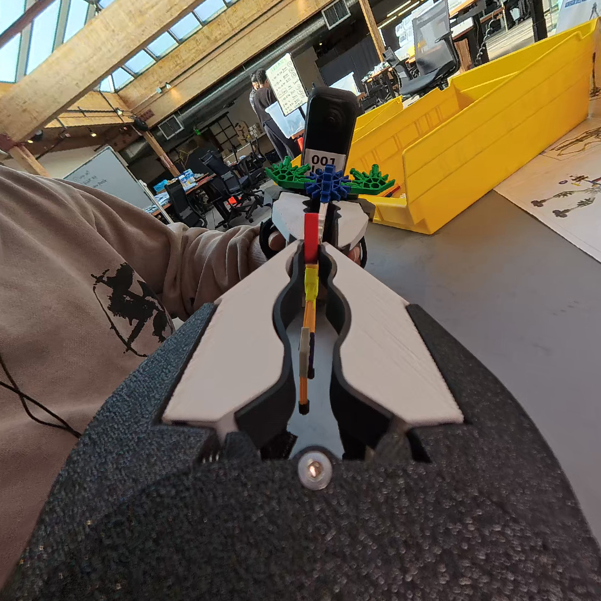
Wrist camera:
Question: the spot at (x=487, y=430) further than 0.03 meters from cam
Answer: Yes

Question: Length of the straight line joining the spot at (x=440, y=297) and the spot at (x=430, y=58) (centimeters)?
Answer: I'd say 401.7 centimeters.

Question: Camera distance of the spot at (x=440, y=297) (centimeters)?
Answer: 25.0 centimeters, roughly.

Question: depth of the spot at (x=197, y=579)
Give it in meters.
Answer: The spot at (x=197, y=579) sits about 0.045 meters away.

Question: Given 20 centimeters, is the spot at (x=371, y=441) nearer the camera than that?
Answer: Yes

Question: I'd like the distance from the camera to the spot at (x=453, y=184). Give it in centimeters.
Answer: Roughly 30.9 centimeters from the viewpoint.

